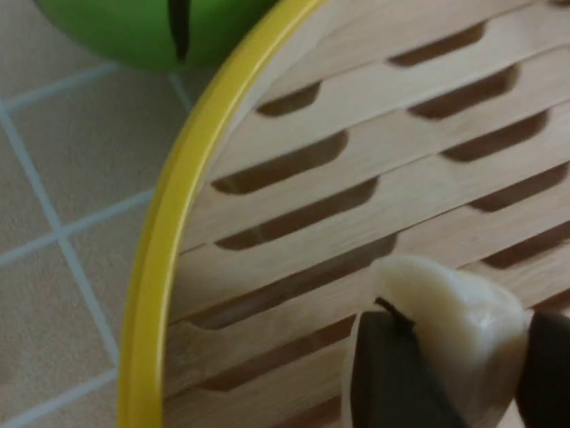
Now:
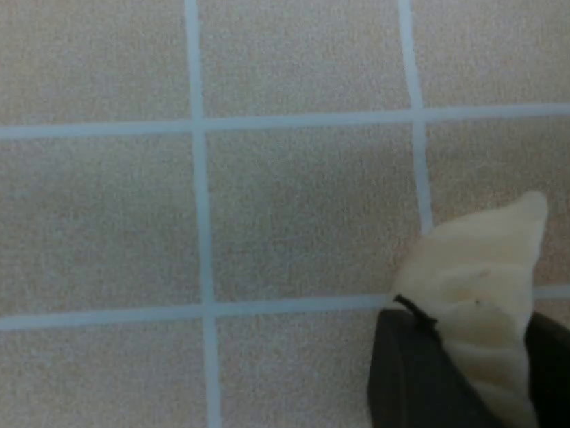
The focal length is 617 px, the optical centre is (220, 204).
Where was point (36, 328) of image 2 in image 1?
out of view
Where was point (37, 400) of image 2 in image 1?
out of view
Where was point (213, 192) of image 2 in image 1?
out of view
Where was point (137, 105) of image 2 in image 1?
out of view
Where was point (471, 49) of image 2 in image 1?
out of view
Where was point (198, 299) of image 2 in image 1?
out of view
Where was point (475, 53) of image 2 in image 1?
out of view
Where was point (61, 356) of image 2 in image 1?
out of view
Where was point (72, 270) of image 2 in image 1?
out of view
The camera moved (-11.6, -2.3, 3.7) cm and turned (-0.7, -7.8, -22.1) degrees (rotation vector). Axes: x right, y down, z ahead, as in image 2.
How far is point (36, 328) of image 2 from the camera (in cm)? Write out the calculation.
Match in image 1: out of view, so can't triangulate
Depth ≈ 13.1 cm
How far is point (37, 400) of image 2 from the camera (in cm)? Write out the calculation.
Match in image 1: out of view, so can't triangulate
Depth ≈ 12.8 cm
